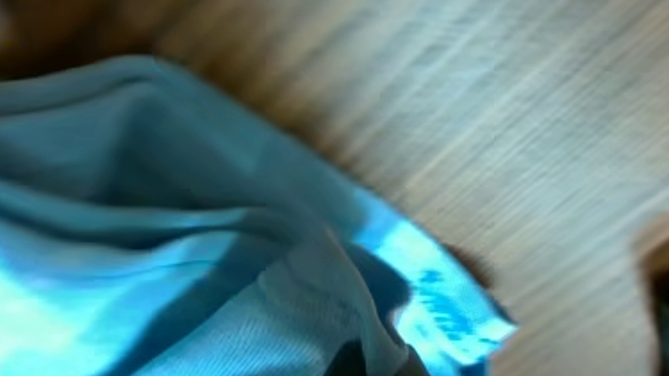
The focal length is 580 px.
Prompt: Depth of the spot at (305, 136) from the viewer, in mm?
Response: 116 millimeters

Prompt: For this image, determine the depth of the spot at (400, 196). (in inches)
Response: 5.2 inches

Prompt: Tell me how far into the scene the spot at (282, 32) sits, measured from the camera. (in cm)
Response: 9.9 centimeters

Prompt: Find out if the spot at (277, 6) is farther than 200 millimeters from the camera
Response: no

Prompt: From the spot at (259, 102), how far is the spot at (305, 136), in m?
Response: 0.012 meters

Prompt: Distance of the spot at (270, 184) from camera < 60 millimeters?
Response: no

